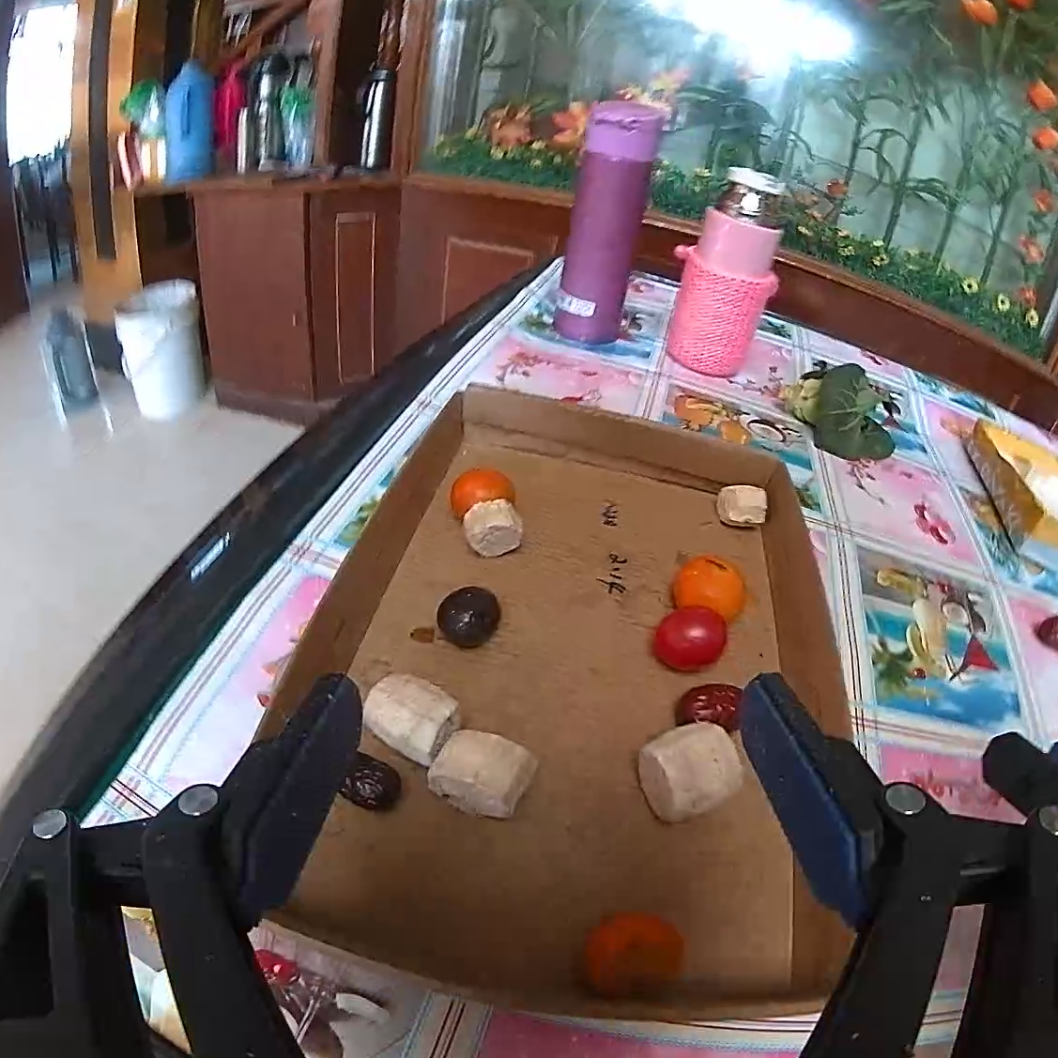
> How much jaw opening does the red fruit near [693, 634] require? Reply in plain English.
A grasp on the red fruit near [693, 634] requires a jaw opening of about 32mm.
> How much jaw opening does the dark round fruit near [468, 617] require? Reply in plain English.
A grasp on the dark round fruit near [468, 617] requires a jaw opening of about 27mm.
> For the red fruit near [693, 634] and the cardboard box near [484, 909], which is farther from the camera? Reply in plain English.
Comparing the red fruit near [693, 634] with the cardboard box near [484, 909], the object at greater depth is the red fruit.
> Give me the range from the camera to the dark round fruit near [468, 617]. Reply in plain English.
The camera depth at the dark round fruit near [468, 617] is 234mm.
